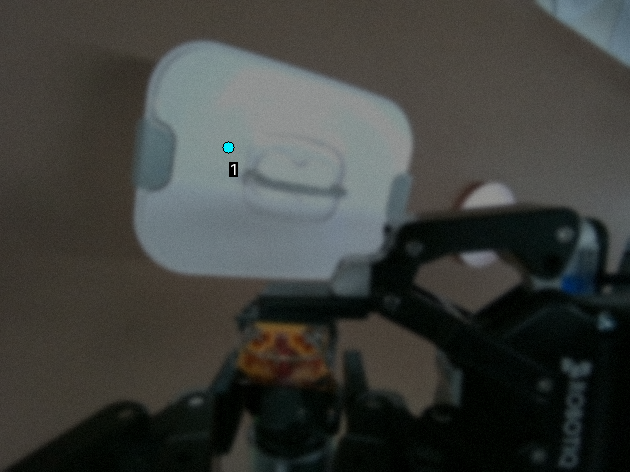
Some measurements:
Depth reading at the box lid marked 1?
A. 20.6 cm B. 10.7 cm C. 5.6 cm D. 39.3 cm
D.
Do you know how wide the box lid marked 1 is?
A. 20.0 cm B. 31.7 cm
B.
